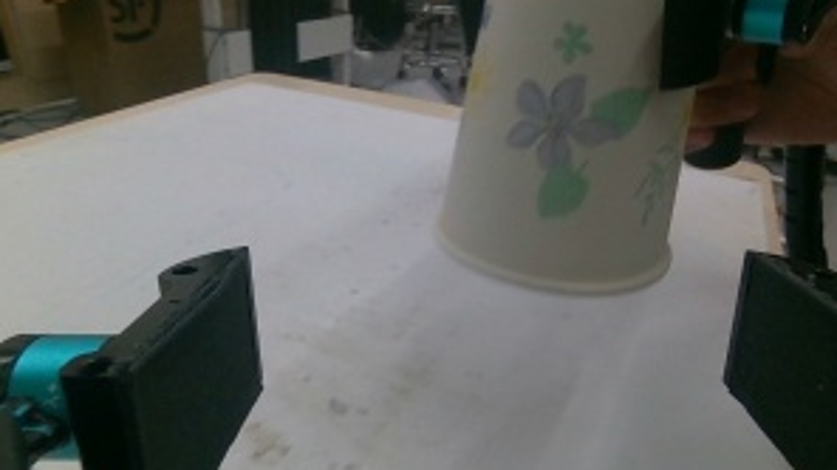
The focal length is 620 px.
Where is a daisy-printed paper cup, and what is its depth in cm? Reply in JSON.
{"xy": [569, 145], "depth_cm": 14.2}
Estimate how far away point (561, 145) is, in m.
0.14
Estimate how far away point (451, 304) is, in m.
0.31
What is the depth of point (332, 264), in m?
0.33
